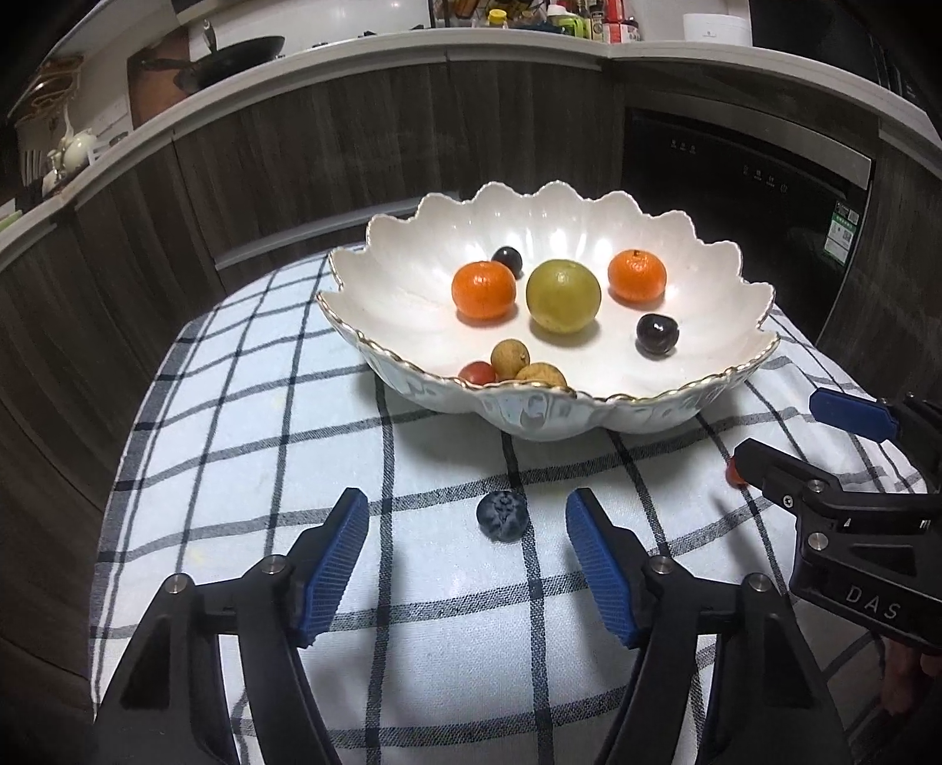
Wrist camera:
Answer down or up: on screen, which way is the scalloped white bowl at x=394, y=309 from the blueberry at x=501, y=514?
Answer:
up
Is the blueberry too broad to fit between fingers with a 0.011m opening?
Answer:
yes
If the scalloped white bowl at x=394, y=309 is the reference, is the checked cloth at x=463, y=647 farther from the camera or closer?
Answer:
closer
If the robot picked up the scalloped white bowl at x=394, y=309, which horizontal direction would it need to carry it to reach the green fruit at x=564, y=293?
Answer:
right
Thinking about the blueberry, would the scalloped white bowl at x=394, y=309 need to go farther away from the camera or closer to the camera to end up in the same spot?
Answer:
closer
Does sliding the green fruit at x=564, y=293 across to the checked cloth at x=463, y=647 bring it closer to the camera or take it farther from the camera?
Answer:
closer
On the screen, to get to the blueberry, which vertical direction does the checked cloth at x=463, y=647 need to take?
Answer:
up
